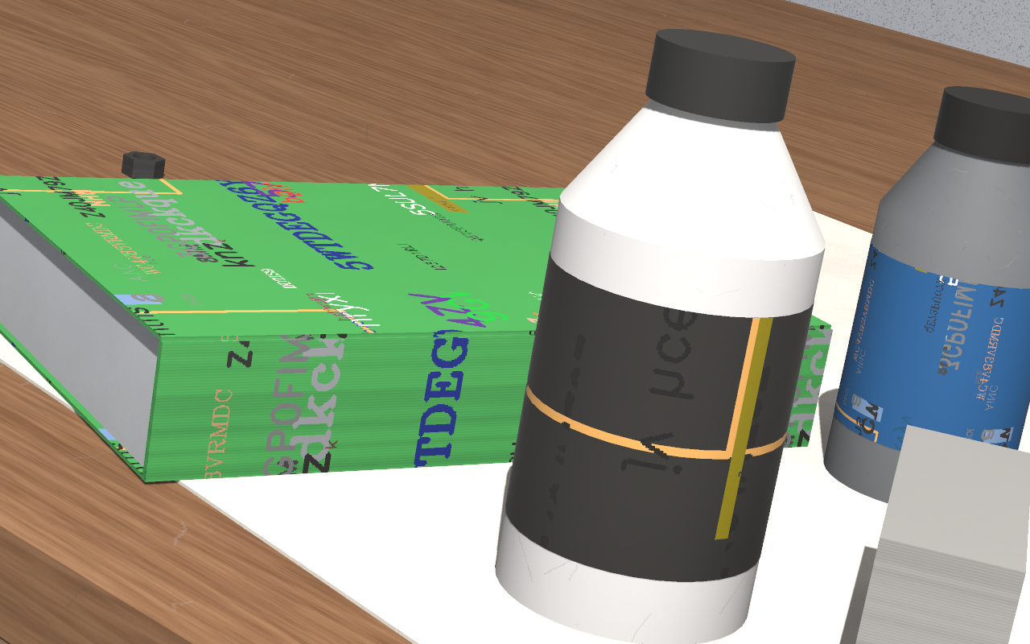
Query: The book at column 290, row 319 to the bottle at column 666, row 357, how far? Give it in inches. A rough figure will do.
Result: ~5in
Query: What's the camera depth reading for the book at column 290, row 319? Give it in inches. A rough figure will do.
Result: The camera is 22in from the book at column 290, row 319.
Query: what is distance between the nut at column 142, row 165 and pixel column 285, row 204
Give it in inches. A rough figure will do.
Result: Close to 6in.
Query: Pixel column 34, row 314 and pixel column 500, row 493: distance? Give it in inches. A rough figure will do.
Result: That's roughly 5in.
